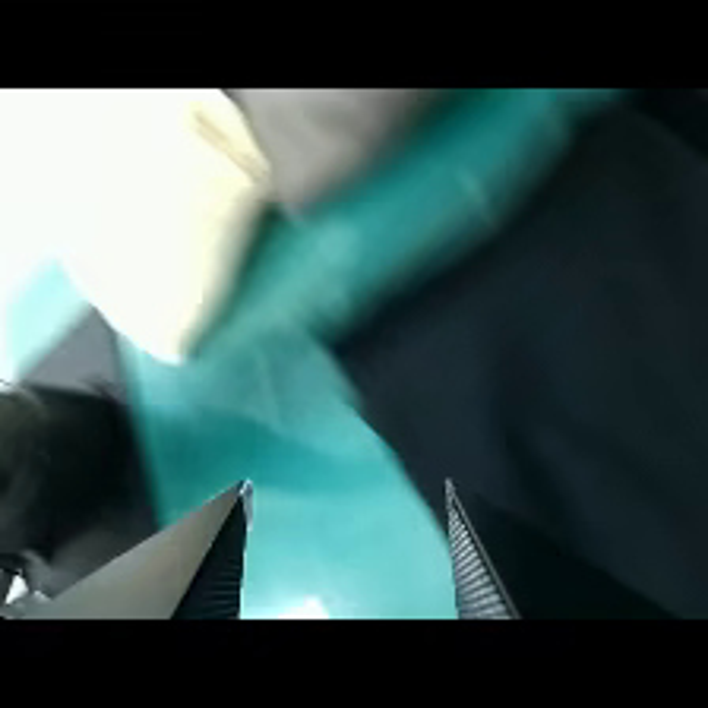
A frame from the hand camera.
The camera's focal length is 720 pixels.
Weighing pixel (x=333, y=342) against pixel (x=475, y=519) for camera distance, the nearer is pixel (x=475, y=519).
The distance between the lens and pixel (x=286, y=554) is 40.9 cm.
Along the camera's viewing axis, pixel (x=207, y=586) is 13.3 cm out.
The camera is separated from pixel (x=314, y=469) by 39.8 cm.
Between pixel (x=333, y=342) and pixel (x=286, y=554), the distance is 12.2 cm.
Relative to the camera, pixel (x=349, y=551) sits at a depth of 37.7 cm.
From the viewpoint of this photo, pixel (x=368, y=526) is 36.9 cm away.
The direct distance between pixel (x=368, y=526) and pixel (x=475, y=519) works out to 23.4 cm.
